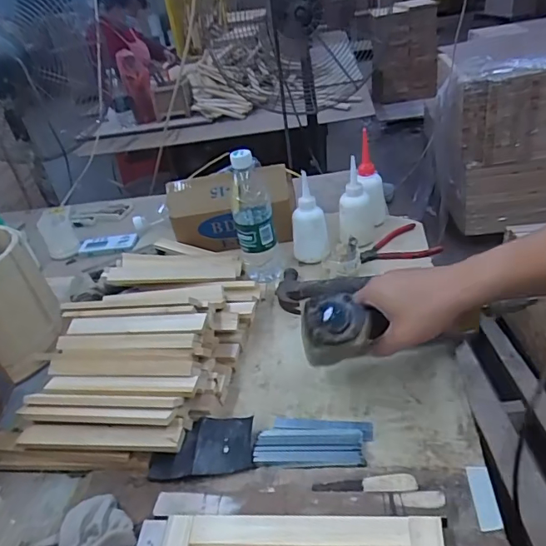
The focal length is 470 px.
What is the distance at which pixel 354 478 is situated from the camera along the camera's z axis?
0.490 meters

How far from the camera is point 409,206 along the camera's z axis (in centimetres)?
228.6

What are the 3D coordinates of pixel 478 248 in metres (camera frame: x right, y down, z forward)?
(0.855, -0.102, 1.968)

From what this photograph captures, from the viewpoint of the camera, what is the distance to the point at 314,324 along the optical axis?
1.553ft

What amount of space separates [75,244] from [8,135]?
1.491 ft

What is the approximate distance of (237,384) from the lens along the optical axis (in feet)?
2.108

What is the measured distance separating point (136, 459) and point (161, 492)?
68 mm

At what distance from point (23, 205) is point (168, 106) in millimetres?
1173

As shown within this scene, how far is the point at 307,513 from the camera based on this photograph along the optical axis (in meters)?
0.449

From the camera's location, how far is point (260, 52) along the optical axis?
211.5 centimetres

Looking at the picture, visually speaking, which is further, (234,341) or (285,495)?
(234,341)

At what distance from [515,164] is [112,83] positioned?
1.596 m

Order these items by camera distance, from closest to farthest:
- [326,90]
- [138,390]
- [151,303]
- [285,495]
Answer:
[285,495] → [138,390] → [151,303] → [326,90]

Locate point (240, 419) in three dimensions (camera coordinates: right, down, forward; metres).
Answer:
(-0.038, 0.174, 0.565)

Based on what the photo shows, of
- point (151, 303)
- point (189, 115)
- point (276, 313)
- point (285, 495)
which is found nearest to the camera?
point (285, 495)

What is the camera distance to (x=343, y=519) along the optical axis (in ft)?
1.434

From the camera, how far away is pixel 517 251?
0.425m

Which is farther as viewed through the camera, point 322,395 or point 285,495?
point 322,395

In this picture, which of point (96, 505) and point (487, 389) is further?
point (487, 389)

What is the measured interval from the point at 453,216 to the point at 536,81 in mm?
578

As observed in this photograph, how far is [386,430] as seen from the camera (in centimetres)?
54.0

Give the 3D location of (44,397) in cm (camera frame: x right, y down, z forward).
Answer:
(-28.3, 15.4, 58.7)

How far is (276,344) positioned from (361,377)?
14.1 centimetres
